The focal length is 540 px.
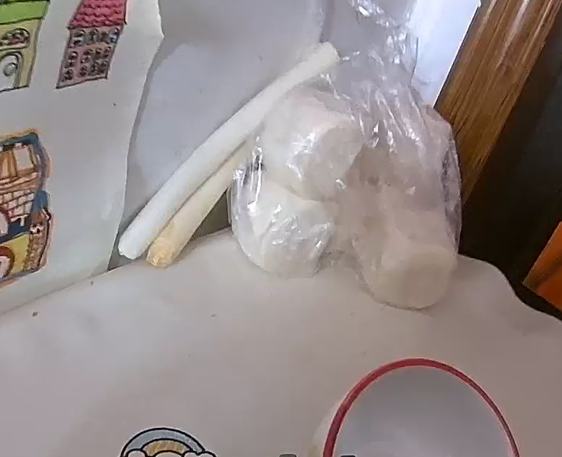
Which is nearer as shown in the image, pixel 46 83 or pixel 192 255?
pixel 46 83

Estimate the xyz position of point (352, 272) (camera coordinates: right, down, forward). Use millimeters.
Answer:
(62, 37, 466)

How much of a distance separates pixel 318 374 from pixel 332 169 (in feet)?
0.482

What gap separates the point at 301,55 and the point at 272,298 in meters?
0.203

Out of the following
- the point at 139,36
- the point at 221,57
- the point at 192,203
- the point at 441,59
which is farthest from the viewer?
the point at 441,59

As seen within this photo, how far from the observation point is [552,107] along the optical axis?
692 millimetres

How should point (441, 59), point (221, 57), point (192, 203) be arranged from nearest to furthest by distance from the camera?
point (221, 57) < point (192, 203) < point (441, 59)

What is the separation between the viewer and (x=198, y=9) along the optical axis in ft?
1.104

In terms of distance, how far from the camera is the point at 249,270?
0.438 metres

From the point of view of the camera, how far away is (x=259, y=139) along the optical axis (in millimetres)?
411

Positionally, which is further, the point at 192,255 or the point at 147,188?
the point at 192,255

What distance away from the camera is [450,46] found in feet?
1.798

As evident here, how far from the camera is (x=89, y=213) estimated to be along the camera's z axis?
351 mm

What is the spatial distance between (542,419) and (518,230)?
1.435 feet

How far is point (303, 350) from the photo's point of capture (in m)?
0.377

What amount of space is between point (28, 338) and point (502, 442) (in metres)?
0.271

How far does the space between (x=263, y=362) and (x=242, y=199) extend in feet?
0.431

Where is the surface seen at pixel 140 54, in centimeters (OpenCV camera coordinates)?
(-8.7, -11.1, 31.9)

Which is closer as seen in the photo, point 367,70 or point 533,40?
point 367,70

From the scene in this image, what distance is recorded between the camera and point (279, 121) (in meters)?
0.399

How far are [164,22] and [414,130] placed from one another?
19.4 cm

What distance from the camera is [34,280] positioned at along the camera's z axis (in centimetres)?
33.0

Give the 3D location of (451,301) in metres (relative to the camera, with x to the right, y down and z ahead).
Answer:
(0.160, 0.065, 0.490)
